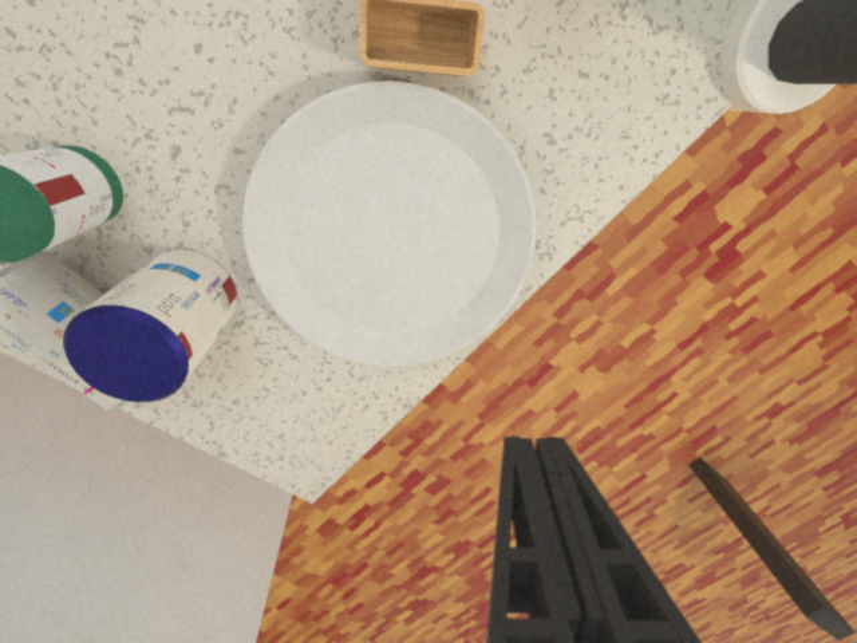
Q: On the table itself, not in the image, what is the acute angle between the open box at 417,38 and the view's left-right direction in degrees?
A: ~5 deg
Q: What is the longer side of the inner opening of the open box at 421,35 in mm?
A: ~67 mm
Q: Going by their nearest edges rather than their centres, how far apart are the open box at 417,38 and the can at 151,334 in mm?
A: ~192 mm
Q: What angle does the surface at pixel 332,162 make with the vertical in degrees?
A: ~90 deg
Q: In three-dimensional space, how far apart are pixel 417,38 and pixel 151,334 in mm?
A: ~259 mm
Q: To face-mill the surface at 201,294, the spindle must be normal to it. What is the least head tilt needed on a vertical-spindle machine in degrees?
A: ~90 deg
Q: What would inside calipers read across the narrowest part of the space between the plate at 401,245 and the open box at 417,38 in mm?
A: ~7 mm
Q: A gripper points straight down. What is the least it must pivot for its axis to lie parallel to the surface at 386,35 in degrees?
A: ~90 deg
